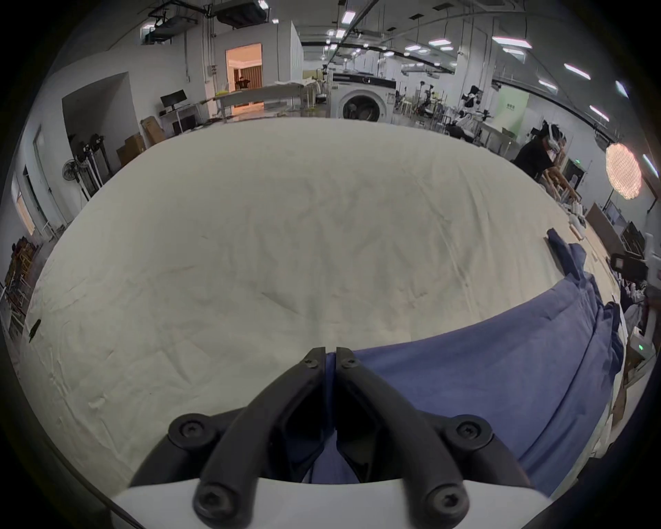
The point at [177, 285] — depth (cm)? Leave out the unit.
13.8

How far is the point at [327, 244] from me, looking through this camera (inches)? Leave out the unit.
6.9

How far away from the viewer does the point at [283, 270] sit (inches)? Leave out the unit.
6.1

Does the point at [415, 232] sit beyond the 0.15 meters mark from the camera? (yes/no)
yes

